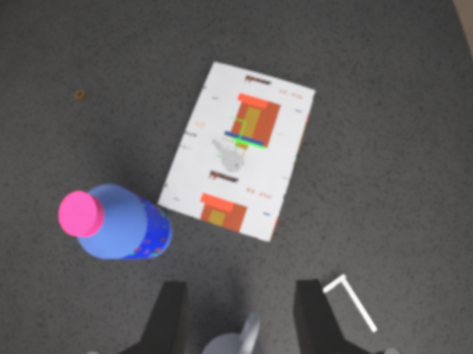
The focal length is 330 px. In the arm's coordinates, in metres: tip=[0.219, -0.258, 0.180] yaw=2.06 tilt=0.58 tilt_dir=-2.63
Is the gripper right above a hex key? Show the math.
Hex key: at (353, 298)
Going straight down, the gripper lands at: (243, 268)
Error right in the image: about 0.122 m
Error up in the image: about -0.039 m
Image right, in the arm's axes = (cos(yaw), sin(yaw)) = (cos(2.06), sin(2.06)) = (-0.470, 0.883)
Image up, in the arm's axes = (-sin(yaw), cos(yaw)) = (-0.883, -0.470)
Move = error right * image right + error up * image up = 0.122 * (-0.470, 0.883) + (-0.039) * (-0.883, -0.470) = (-0.023, 0.126) m
Target = tip + move = (0.219, -0.258) + (-0.023, 0.126) = (0.196, -0.132) m
Length of the move = sqrt((-0.023)^2 + 0.126^2) = 0.128 m
Lined up (within 0.02 m)? 0.128 >= 0.02, so no
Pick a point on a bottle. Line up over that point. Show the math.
Bottle: at (116, 223)
Going straight down, the gripper lands at: (243, 268)
Error right in the image: about -0.092 m
Error up in the image: about 0.038 m
Image right, in the arm's axes = (cos(yaw), sin(yaw)) = (cos(2.06), sin(2.06)) = (-0.470, 0.883)
Image up, in the arm's axes = (-sin(yaw), cos(yaw)) = (-0.883, -0.470)
Move = error right * image right + error up * image up = -0.092 * (-0.470, 0.883) + 0.038 * (-0.883, -0.470) = (0.010, -0.099) m
Target = tip + move = (0.219, -0.258) + (0.010, -0.099) = (0.229, -0.357) m
Length of the move = sqrt(0.010^2 + (-0.099)^2) = 0.100 m
Lined up before moving (within 0.02 m)? 0.100 >= 0.02, so no
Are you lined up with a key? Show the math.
Key: at (229, 158)
Going straight down, the gripper lands at: (243, 268)
Error right in the image: about -0.014 m
Error up in the image: about 0.121 m
Image right, in the arm's axes = (cos(yaw), sin(yaw)) = (cos(2.06), sin(2.06)) = (-0.470, 0.883)
Image up, in the arm's axes = (-sin(yaw), cos(yaw)) = (-0.883, -0.470)
Move = error right * image right + error up * image up = -0.014 * (-0.470, 0.883) + 0.121 * (-0.883, -0.470) = (-0.100, -0.069) m
Target = tip + move = (0.219, -0.258) + (-0.100, -0.069) = (0.119, -0.327) m
Length of the move = sqrt((-0.100)^2 + (-0.069)^2) = 0.121 m
Lined up (within 0.02 m)? 0.121 >= 0.02, so no
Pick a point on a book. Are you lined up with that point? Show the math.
Book: at (249, 130)
Going straight down, the gripper lands at: (243, 268)
Error right in the image: about 0.009 m
Error up in the image: about 0.155 m
Image right, in the arm's axes = (cos(yaw), sin(yaw)) = (cos(2.06), sin(2.06)) = (-0.470, 0.883)
Image up, in the arm's axes = (-sin(yaw), cos(yaw)) = (-0.883, -0.470)
Move = error right * image right + error up * image up = 0.009 * (-0.470, 0.883) + 0.155 * (-0.883, -0.470) = (-0.141, -0.065) m
Target = tip + move = (0.219, -0.258) + (-0.141, -0.065) = (0.078, -0.323) m
Length of the move = sqrt((-0.141)^2 + (-0.065)^2) = 0.155 m
Lined up (within 0.02 m)? 0.155 >= 0.02, so no
